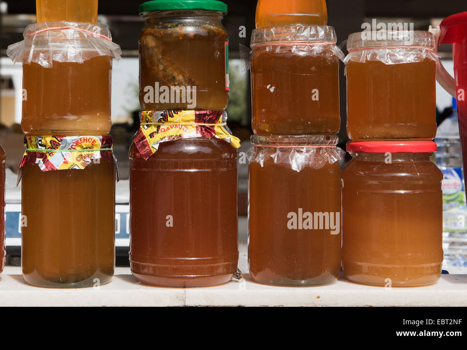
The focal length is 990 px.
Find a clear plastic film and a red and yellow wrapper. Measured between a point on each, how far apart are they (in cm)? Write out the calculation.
Clear plastic film: at (62, 44), depth ≈ 98.8 cm
Red and yellow wrapper: at (180, 128), depth ≈ 98.5 cm
Offset in the image plane ≈ 14.5 cm
Depth offset = 98.8 - 98.5 = 0.3 cm
Total distance = √(offset in the image plane² + depth offset²) = √(14.5² + 0.3²) = 14.5 cm
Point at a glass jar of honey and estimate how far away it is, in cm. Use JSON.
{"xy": [183, 199], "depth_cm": 98.0}
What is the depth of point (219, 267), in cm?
98.6
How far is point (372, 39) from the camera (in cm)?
101.3
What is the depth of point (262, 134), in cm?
101.7
